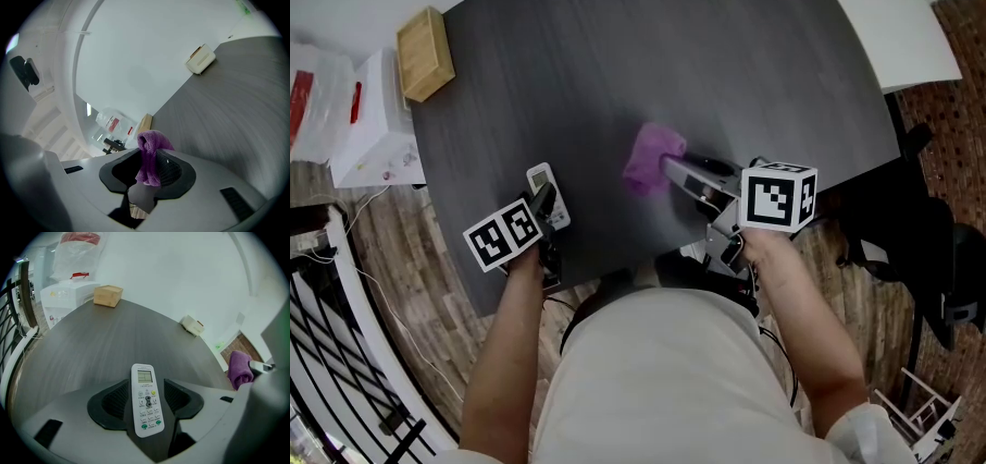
### Are the camera and the remote control at (145, 388) separated by more than 5 centimetres? Write 1 for yes and 0 for no.
1

### Can you measure the point at (203, 340) to the remote control at (145, 388)? Answer in a sentence.
The estimated distance from the remote control at (145, 388) to the point at (203, 340) is 107.8 centimetres.

### Which of the point at (90, 307) and the point at (181, 295) is at the greater distance from the camera? Answer in a sentence.
Of the point at (90, 307) and the point at (181, 295), the camera is farther from the point at (181, 295).

### What is the direct line distance between the point at (97, 339) and the point at (176, 368)? Answer in a sentence.
The 3D distance between the point at (97, 339) and the point at (176, 368) comes to 25.3 centimetres.

